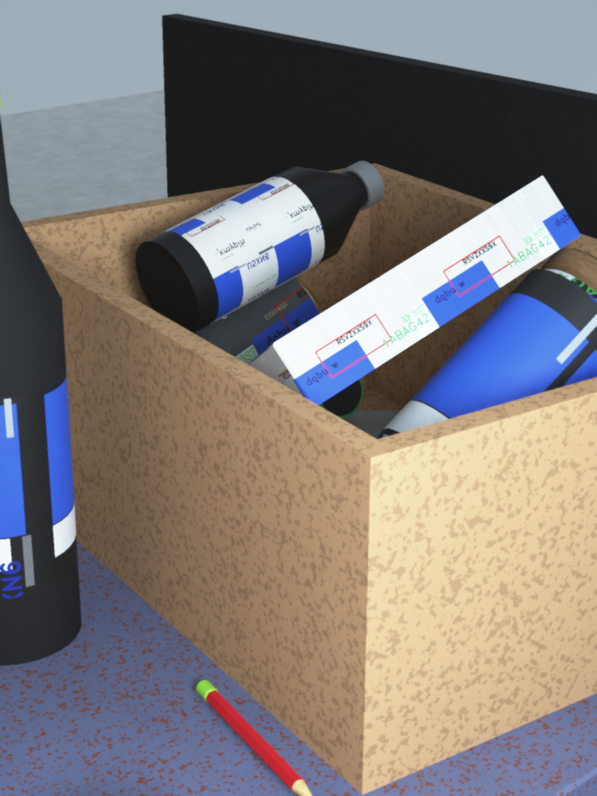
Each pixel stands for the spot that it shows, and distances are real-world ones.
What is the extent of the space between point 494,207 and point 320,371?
0.128 m

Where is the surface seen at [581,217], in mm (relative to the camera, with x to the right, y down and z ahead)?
(231, -148, 1220)

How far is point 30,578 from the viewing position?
76.3cm

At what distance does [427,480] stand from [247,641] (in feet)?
0.520

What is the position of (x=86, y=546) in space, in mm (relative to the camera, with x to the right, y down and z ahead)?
(-127, 89, 894)

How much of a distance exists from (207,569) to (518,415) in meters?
0.196

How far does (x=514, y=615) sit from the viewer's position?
700 mm

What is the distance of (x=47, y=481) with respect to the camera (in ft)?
2.465

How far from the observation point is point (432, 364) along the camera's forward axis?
104.7 centimetres

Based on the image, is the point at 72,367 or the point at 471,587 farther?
the point at 72,367

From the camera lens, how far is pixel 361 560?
63.8 centimetres

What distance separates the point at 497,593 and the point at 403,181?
418mm

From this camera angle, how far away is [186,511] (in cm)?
76.9

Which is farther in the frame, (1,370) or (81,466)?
(81,466)

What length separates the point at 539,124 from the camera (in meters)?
1.228

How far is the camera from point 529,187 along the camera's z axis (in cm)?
76.3

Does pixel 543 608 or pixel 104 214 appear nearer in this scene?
pixel 543 608

